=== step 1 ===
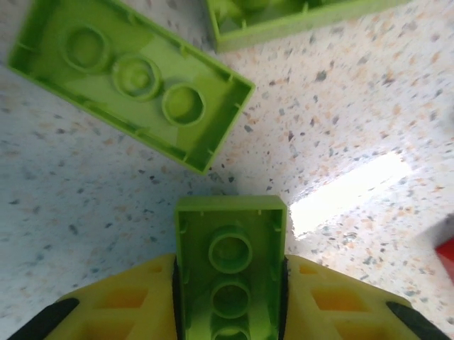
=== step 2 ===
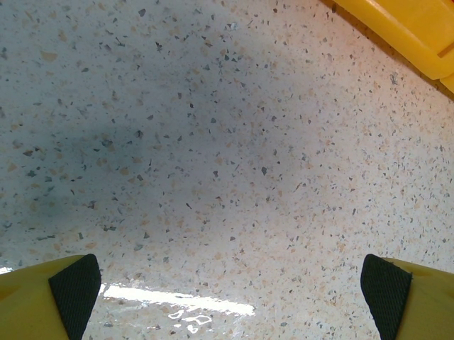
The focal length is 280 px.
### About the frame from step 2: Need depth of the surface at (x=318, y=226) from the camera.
Around 6.6 inches.

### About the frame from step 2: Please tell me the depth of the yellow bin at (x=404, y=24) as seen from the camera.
Around 5.4 inches.

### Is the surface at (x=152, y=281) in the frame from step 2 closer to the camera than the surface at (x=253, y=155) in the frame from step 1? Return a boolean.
False

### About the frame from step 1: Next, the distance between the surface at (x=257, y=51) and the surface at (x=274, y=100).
Around 0.7 inches.

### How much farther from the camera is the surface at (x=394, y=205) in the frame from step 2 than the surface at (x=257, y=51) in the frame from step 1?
3.9 inches.

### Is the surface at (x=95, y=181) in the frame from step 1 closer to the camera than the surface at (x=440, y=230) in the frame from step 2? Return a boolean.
True

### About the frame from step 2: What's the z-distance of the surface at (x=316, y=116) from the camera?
Around 6.3 inches.

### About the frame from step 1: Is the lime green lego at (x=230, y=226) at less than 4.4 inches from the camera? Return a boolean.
True

